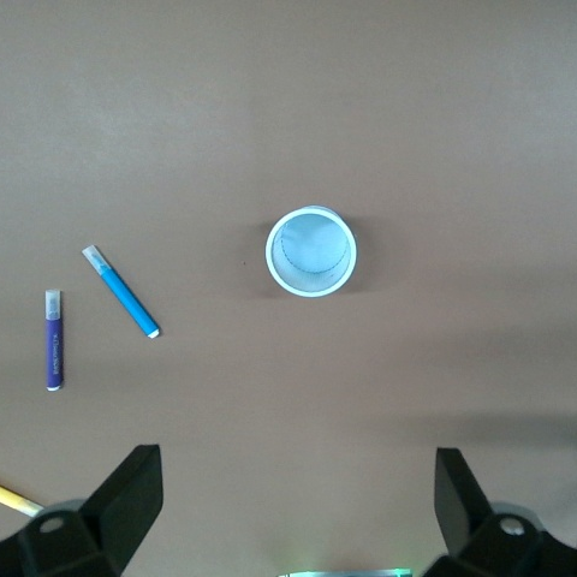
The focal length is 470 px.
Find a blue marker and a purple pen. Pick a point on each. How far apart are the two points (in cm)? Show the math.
Blue marker: pixel (135, 309), depth ≈ 56.9 cm
Purple pen: pixel (52, 295), depth ≈ 56.8 cm
Difference in the image plane ≈ 10.4 cm
Depth difference = 56.9 - 56.8 = 0.1 cm
Total distance = sqrt(difference in the image plane^2 + depth difference^2) = sqrt(10.4^2 + 0.1^2) = 10.4 cm
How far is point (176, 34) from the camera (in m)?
0.51
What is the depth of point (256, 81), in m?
0.52
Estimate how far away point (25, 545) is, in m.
0.10
